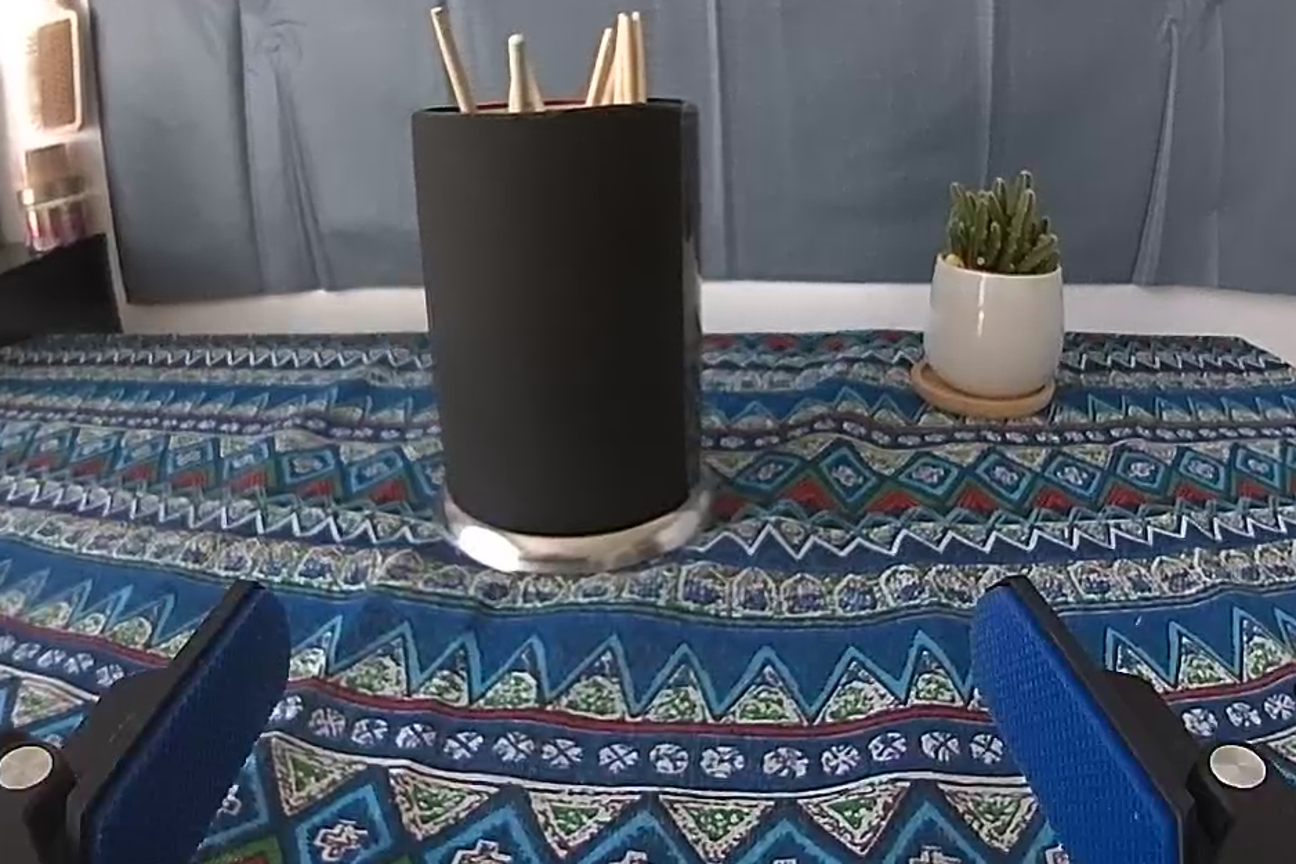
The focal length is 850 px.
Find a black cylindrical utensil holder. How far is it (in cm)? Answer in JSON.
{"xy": [561, 315], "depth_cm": 28.2}
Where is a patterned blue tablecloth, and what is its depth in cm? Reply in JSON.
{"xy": [1245, 578], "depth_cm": 25.2}
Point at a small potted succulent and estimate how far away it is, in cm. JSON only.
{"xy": [999, 302], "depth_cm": 39.8}
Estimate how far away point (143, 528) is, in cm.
33.0
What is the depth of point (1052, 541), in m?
0.30
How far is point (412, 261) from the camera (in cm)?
68.4
